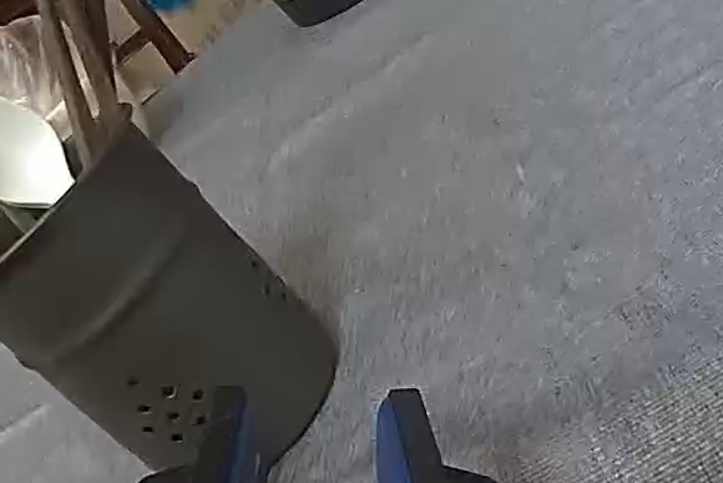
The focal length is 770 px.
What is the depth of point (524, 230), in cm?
23.1
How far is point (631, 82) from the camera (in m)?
0.249
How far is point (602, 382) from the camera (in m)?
0.168
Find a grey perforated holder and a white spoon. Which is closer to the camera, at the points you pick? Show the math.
Grey perforated holder: pixel (129, 297), depth: about 20.8 cm
White spoon: pixel (11, 151), depth: about 24.7 cm
Compare the depths: 20.8 < 24.7
Closer to the camera: grey perforated holder
